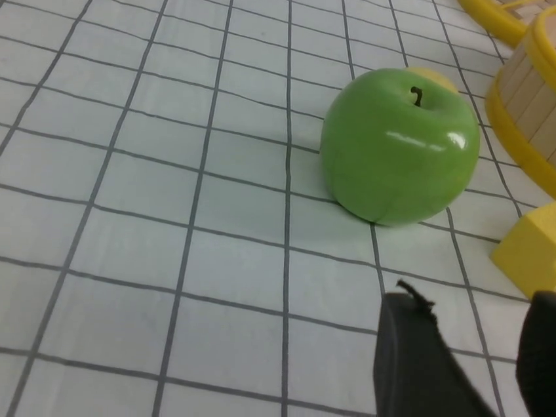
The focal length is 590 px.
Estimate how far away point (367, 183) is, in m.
0.299
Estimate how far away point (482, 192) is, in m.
0.376
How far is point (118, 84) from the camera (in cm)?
35.7
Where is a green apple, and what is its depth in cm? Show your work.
Position in the image: (401, 145)
Edge pixels: (320, 147), (479, 147)
Size in the image = 479 - 320 = 159 px
Real size ≈ 8.0 cm
Depth = focal length · real size / size in the image = 590 · 8.0 / 159 = 29.7 cm
